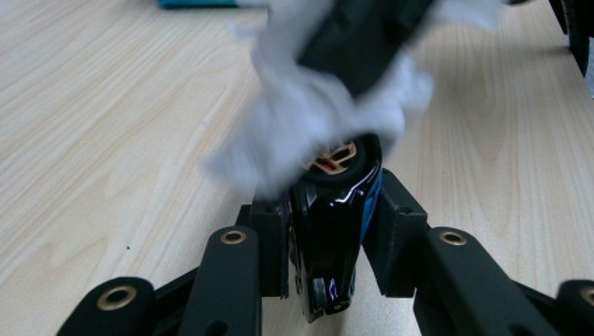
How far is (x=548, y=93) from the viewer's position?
0.20 metres

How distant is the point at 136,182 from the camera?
0.495 feet

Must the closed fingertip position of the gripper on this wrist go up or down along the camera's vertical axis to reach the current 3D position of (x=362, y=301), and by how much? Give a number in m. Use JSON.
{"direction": "down", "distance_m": 0.045}

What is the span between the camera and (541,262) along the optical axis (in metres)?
0.13

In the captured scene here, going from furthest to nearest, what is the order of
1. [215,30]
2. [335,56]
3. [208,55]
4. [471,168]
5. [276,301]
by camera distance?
[215,30] > [208,55] > [471,168] > [276,301] > [335,56]

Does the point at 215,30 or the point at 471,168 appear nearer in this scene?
the point at 471,168

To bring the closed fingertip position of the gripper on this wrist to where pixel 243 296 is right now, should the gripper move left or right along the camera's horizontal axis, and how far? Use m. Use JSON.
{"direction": "left", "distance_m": 0.020}

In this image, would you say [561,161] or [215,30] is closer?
[561,161]

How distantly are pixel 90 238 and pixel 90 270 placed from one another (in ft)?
0.05

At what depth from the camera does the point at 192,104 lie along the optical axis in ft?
0.61

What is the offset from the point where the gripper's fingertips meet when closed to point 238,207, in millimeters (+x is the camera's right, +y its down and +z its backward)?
(-37, 12, -30)

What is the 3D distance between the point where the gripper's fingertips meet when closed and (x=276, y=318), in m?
0.05

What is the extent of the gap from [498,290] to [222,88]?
0.597 ft

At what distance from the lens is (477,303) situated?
47 millimetres

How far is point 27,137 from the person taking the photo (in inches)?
6.67

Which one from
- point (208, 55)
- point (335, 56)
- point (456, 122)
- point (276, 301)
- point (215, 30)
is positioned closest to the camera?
point (335, 56)

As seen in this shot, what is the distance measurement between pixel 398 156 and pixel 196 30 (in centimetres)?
18.8

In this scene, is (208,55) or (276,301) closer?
(276,301)

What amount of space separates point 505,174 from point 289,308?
12.7 cm

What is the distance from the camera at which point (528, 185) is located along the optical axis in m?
0.15

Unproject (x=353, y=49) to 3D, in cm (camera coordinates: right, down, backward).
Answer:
(1.3, -2.6, -6.7)

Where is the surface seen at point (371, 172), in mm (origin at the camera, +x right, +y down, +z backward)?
(18, 1, -71)

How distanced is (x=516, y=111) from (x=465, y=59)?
0.06 metres

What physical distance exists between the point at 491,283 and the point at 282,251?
42 mm

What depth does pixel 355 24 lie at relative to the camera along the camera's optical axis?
0.212 feet

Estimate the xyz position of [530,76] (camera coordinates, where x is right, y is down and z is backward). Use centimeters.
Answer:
(16.1, -6.3, -20.6)

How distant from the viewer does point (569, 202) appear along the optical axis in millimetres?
145
